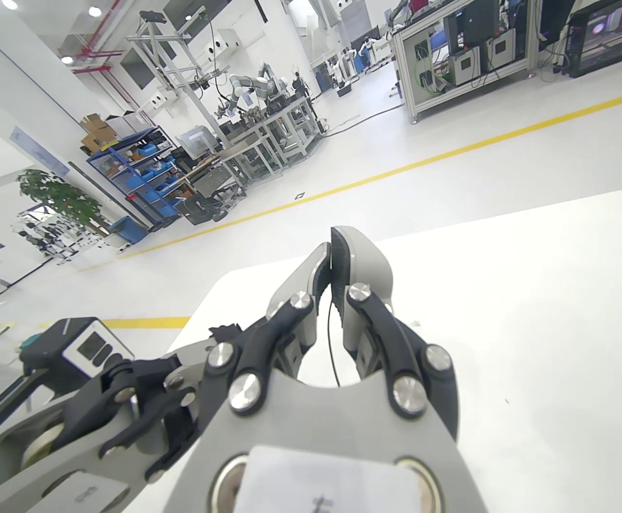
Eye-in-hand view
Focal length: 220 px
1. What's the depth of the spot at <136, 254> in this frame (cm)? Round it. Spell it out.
three hundred eighty-six centimetres
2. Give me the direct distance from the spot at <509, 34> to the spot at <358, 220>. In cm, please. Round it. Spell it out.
two hundred thirty-nine centimetres
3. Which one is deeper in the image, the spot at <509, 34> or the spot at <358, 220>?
the spot at <509, 34>
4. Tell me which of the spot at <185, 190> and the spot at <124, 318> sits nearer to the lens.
the spot at <124, 318>
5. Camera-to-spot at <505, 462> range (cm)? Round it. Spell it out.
seventeen centimetres
